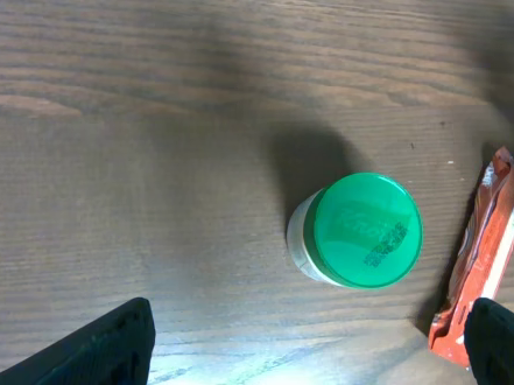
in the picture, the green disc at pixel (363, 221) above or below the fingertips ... above
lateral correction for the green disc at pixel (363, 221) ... right
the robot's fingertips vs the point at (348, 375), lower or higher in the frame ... higher
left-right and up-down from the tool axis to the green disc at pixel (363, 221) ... right: 3.2 cm / down: 3.9 cm
